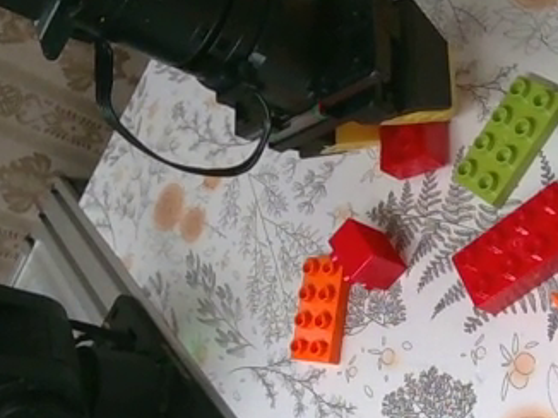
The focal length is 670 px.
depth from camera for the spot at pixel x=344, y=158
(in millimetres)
430 mm.
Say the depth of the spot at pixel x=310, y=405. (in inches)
Roughly 15.3 in from the viewpoint.
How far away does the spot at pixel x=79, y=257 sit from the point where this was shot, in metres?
Somewhere near 0.647 m.
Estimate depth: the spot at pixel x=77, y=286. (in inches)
Estimated at 24.9 in.
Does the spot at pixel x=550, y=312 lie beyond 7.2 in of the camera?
yes
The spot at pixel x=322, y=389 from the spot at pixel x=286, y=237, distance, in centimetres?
Estimated: 10.8 cm.
